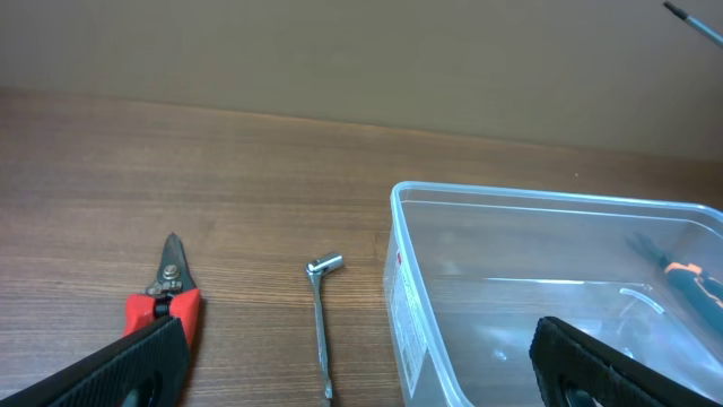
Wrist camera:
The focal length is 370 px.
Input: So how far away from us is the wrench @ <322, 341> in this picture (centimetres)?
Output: 27.2
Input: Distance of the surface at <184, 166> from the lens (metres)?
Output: 0.438
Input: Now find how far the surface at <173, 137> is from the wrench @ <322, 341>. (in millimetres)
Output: 366
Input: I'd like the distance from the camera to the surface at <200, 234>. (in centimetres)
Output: 34.9
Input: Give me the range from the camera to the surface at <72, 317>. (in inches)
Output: 10.3
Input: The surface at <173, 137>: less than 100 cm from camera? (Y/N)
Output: Y.
